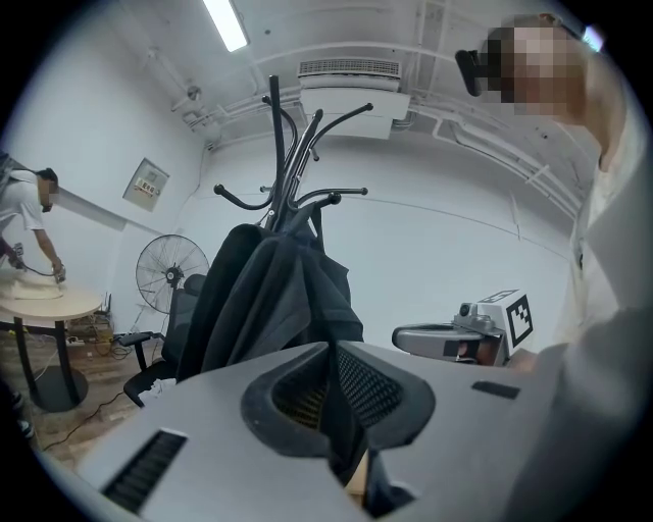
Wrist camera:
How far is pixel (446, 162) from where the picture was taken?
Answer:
~1.30m
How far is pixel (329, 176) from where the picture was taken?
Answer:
~1.45m
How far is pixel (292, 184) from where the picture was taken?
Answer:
~0.29m
